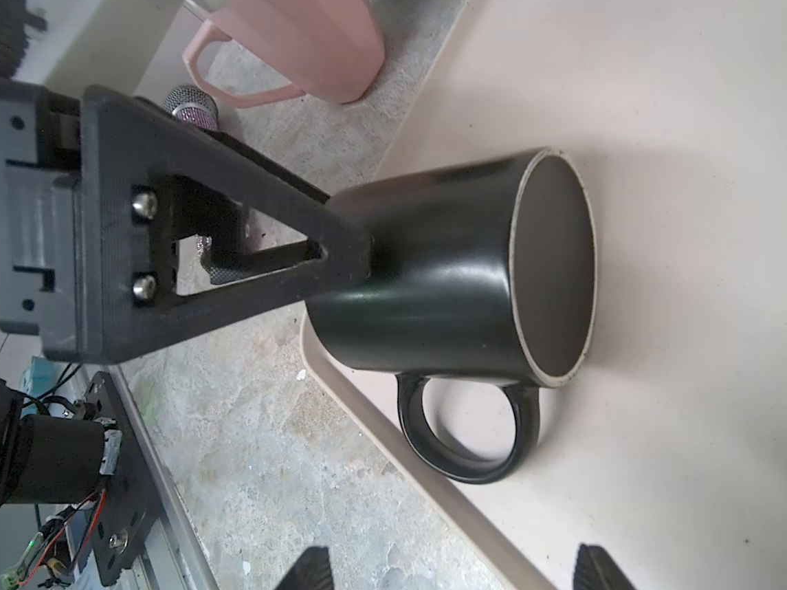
**Reading this image like a line of English text, which would you reach first, the handle at (462, 467) or the pink mug at (297, 14)?
1: the handle 2: the pink mug**
2

**If the screen darkens row by row starting at the top, which of the handle at (462, 467) or the pink mug at (297, 14) goes dark first?
1: the pink mug 2: the handle**
1

**Once the picture is given a quarter turn to the right, is the pink mug at (297, 14) positioned lower or higher than the handle at (462, 467)?
1: lower 2: higher**
2

